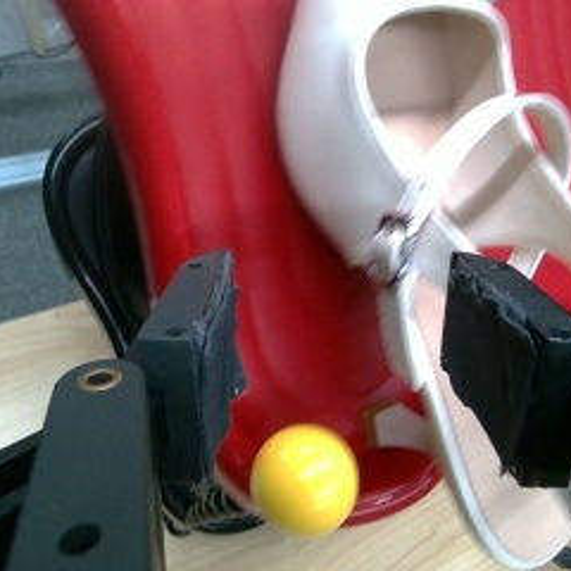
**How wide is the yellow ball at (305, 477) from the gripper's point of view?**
3.1 cm

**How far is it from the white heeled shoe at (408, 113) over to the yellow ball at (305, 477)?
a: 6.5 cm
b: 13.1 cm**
b

